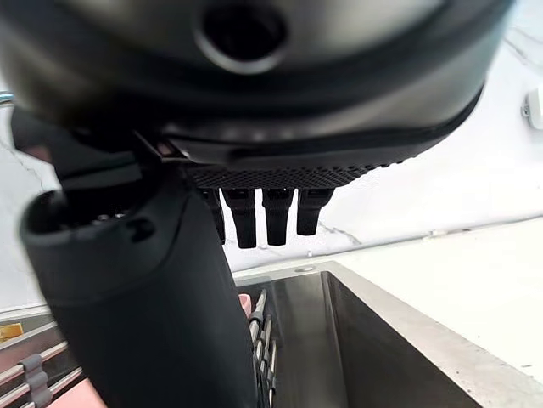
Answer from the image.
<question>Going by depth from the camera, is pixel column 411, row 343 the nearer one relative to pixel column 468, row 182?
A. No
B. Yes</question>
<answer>B.</answer>
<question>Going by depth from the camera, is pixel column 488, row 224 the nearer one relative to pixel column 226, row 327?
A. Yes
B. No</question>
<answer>B.</answer>
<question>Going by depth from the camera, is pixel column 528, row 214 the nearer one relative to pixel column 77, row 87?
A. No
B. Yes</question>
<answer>A.</answer>
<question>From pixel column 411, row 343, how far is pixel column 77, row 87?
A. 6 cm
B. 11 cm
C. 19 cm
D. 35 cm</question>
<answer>B.</answer>
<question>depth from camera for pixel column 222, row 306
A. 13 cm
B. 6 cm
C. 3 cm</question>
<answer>B.</answer>
